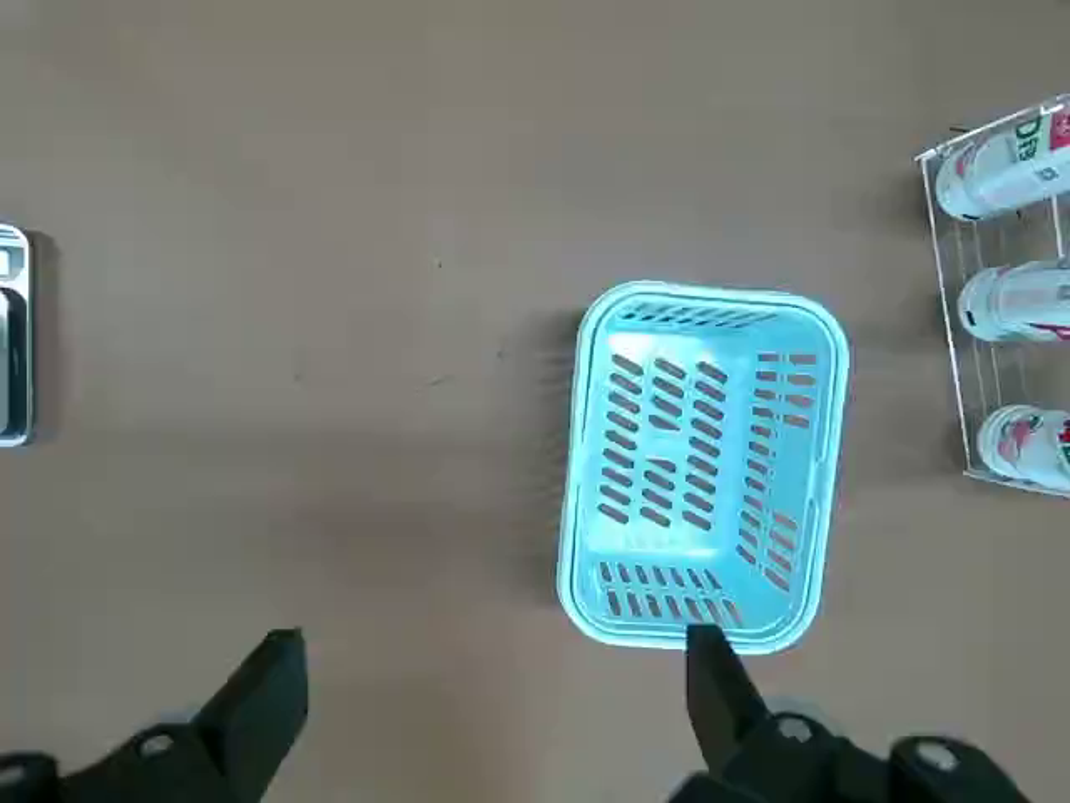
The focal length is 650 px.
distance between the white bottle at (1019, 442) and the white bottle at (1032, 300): 0.12 metres
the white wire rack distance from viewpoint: 0.62 metres
